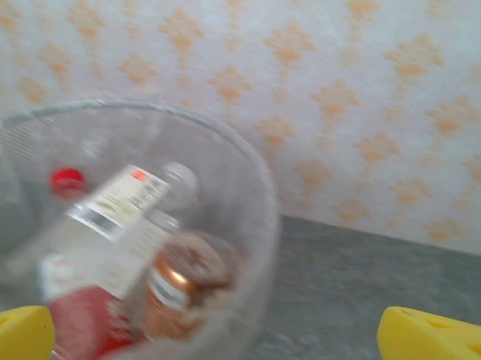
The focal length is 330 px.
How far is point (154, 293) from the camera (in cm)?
19.1
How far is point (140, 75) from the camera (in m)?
0.491
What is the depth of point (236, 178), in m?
0.273
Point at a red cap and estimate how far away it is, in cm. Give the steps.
Position in the image: (66, 180)
Opposite edges: (50, 183), (85, 183)
Apparent span = 85 - 50 = 35 px
True span ≈ 3.2 cm
Distance = focal length * true span / apparent span = 330 * 3.2 / 35 = 30.2 cm
